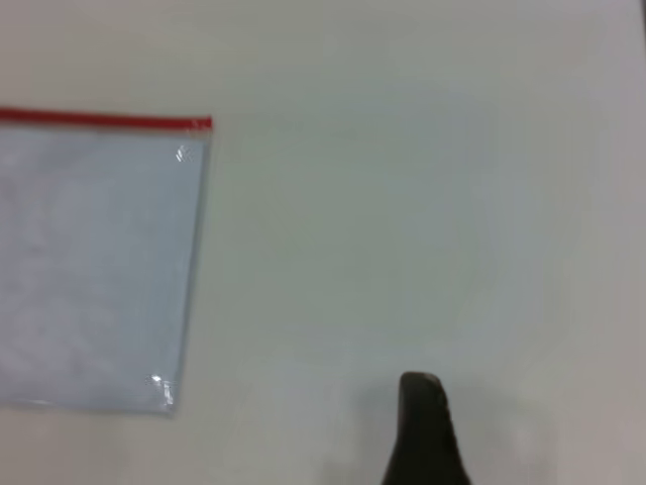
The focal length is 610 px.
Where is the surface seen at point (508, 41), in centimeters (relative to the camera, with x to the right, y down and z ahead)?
(16.3, -17.6, 52.9)

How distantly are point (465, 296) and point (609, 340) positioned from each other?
108 millimetres

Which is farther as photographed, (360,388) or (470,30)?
(470,30)

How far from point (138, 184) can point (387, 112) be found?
0.210 meters

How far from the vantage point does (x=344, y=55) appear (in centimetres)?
52.4

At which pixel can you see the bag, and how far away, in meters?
(96, 263), 0.470 meters

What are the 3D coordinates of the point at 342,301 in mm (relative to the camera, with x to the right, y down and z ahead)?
(19, 41, 465)

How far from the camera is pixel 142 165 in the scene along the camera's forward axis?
493 millimetres

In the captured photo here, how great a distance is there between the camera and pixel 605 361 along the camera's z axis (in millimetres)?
455

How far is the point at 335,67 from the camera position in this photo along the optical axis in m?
0.521

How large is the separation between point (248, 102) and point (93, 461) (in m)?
0.298

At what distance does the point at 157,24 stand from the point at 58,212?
183mm

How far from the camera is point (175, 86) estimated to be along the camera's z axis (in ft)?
1.686

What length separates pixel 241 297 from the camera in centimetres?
46.5

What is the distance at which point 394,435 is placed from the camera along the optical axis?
43.9cm

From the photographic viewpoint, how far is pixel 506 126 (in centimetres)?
50.7
